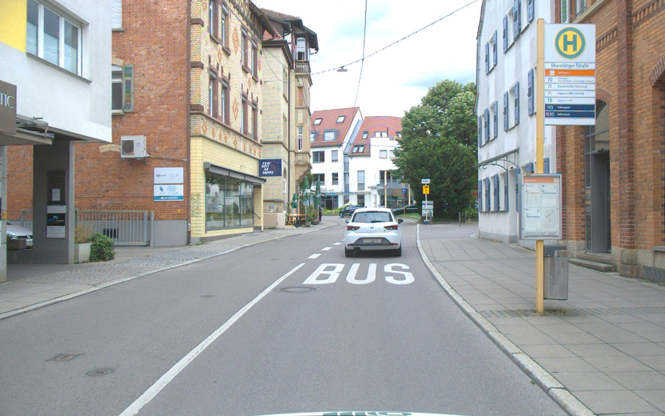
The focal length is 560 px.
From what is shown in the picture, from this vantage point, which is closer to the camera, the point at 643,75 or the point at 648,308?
the point at 648,308

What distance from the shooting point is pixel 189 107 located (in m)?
22.0

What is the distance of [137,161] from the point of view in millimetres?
22200

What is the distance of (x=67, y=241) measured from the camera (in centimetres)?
1474

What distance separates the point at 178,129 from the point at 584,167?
14953 mm

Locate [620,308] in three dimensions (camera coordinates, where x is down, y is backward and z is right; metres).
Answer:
(1.40, -7.91, 3.99)

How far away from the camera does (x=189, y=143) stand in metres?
21.9

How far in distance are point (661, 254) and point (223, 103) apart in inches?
759

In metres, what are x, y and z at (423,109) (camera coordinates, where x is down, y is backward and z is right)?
(-9.41, -58.08, 8.84)

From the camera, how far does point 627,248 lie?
11.3m

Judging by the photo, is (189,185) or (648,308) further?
(189,185)

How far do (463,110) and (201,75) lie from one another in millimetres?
35613

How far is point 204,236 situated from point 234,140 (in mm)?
5986

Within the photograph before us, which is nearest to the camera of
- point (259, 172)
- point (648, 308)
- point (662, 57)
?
point (648, 308)

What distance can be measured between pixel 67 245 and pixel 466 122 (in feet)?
143

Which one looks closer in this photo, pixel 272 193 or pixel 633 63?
pixel 633 63

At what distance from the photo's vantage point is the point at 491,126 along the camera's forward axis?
22.6m

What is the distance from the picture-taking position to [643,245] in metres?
10.9

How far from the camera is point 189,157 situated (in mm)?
21891

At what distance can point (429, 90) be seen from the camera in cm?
6000

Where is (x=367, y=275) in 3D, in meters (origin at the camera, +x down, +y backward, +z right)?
(1.51, -12.57, 0.66)

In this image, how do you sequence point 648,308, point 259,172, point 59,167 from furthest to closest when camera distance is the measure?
1. point 259,172
2. point 59,167
3. point 648,308

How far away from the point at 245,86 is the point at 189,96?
6805mm
